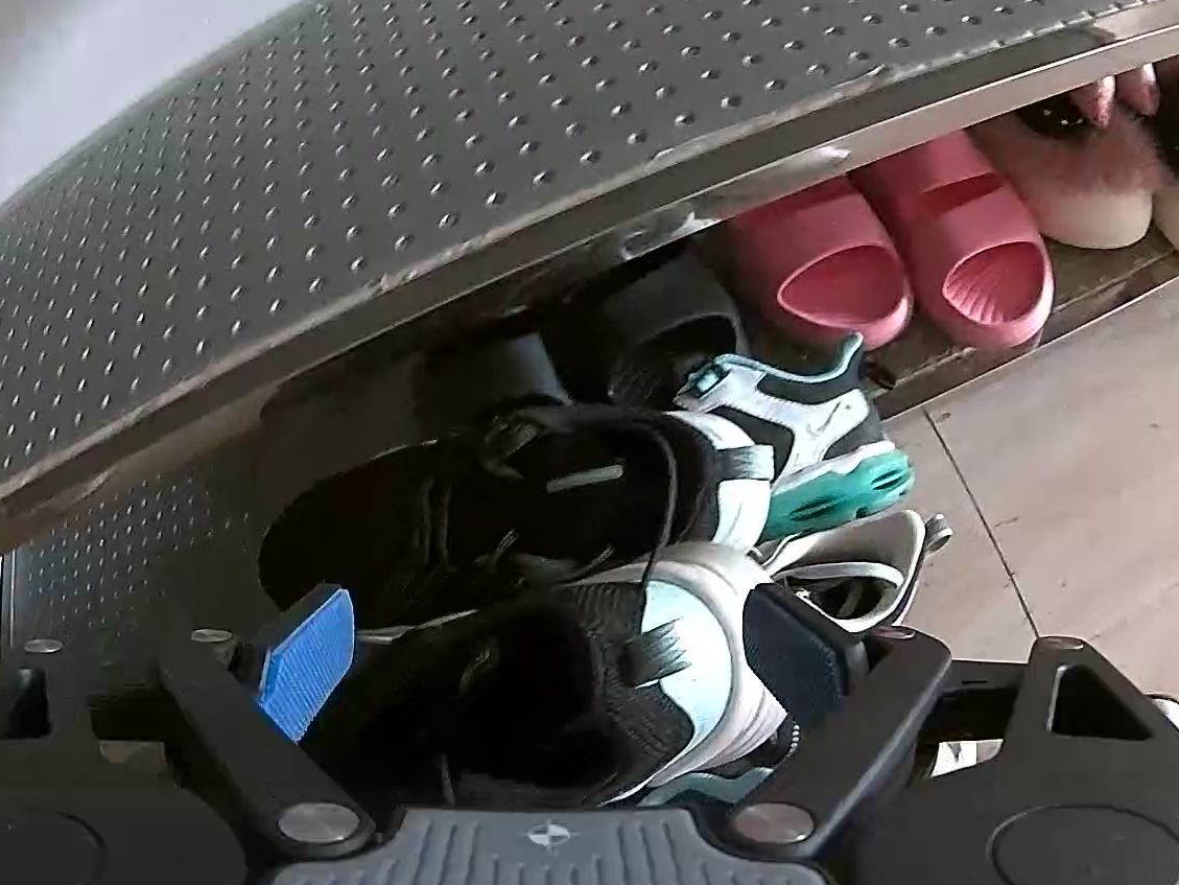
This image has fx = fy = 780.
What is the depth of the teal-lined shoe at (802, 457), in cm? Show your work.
Real span ≈ 9.4 cm
Edge pixels: (767, 366), (830, 527)
Span in pixels = √((830 - 767)² + (527 - 366)²) = 173 px
Depth = focal length × real span / span in pixels = 780 × 9.4 / 173 = 42.4 cm
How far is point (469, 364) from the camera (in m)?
0.52
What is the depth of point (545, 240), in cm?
29.0
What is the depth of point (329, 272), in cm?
30.8
